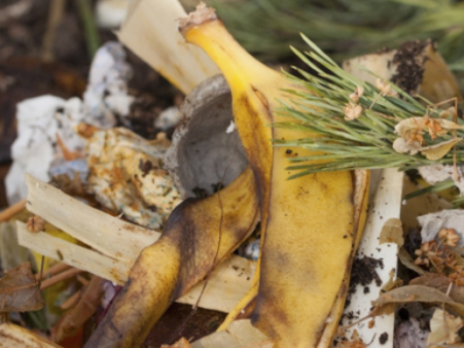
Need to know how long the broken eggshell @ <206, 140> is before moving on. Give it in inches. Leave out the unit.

2.0

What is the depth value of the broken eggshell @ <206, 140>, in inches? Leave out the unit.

24.7

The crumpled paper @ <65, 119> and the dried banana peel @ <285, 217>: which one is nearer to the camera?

dried banana peel

